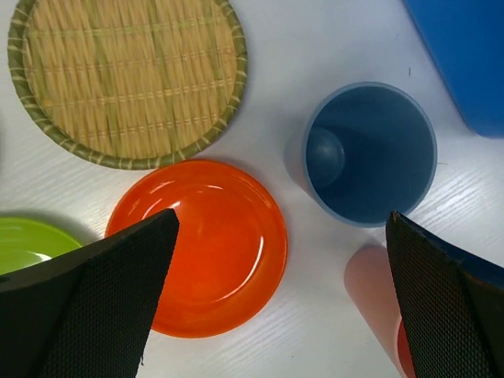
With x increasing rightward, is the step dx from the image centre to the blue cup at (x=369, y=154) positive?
Yes
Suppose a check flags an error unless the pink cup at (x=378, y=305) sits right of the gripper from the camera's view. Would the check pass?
Yes
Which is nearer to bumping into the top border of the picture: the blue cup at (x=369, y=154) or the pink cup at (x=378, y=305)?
The blue cup
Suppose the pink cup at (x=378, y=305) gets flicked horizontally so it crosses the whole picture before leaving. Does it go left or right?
Left
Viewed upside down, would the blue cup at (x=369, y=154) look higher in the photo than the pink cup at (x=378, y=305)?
No
